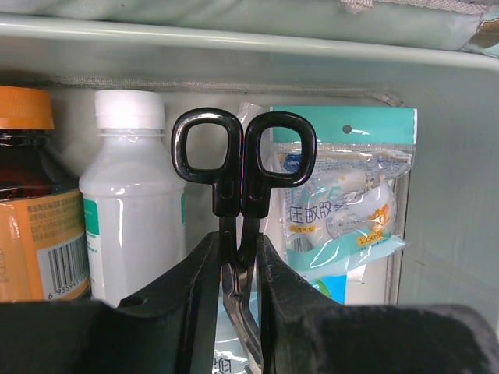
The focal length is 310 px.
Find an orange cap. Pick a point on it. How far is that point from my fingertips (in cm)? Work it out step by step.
Where the fingertips would meet: pixel (237, 239), depth ≈ 14.8 cm
Orange cap: pixel (25, 107), depth ≈ 11.5 cm
Ahead = object depth - fingertip depth = 11.5 - 14.8 = -3.3 cm
Right of the fingertips ≈ -8.0 cm
Down from the fingertips ≈ -5.6 cm
Straight-line distance = sqrt(ahead^2 + right^2 + down^2) = sqrt((-3.3)^2 + (-8.0)^2 + (-5.6)^2) = 10.3 cm
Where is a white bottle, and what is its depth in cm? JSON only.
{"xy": [130, 186], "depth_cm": 12.2}
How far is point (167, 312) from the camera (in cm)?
6.0
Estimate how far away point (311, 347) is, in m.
0.037
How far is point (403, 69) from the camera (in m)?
0.125
